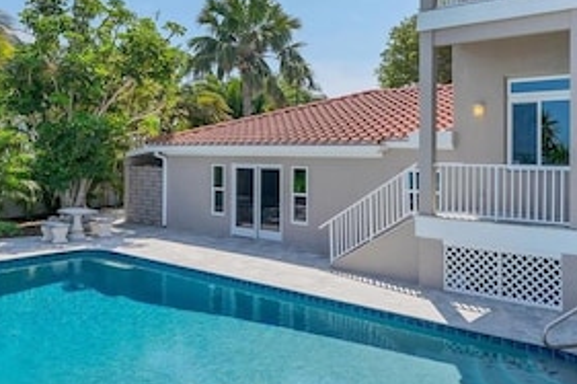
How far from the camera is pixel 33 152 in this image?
19567mm

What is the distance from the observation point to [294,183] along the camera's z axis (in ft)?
56.6

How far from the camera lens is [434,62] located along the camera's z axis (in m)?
11.5

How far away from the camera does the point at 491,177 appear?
11.9 meters

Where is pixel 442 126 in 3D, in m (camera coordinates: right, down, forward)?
(3.87, -1.69, 14.80)

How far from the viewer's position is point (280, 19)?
28.9 meters

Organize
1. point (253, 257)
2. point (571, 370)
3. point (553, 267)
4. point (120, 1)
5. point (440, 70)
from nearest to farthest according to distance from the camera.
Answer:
point (571, 370), point (553, 267), point (253, 257), point (120, 1), point (440, 70)

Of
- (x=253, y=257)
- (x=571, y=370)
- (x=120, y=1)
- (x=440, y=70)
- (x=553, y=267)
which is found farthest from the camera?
(x=440, y=70)

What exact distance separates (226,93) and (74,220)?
12.6 m

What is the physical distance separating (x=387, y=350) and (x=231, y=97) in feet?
69.7

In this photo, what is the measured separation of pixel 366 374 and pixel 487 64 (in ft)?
23.6

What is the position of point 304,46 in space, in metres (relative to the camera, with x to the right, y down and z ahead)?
(0.86, -7.73, 30.54)

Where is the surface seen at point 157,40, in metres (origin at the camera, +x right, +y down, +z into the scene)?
(-4.33, -5.04, 19.03)

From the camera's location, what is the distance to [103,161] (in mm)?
18964

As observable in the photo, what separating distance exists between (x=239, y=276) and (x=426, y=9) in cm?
688

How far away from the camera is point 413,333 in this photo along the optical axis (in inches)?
400

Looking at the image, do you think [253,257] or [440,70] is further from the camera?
[440,70]

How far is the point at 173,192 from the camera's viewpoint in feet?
67.9

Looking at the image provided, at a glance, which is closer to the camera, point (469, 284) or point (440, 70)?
point (469, 284)

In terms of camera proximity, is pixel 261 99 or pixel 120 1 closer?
pixel 120 1

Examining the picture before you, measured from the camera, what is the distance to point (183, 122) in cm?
2684

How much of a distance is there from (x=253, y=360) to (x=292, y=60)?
22871 millimetres

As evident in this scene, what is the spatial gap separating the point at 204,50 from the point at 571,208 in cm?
2194
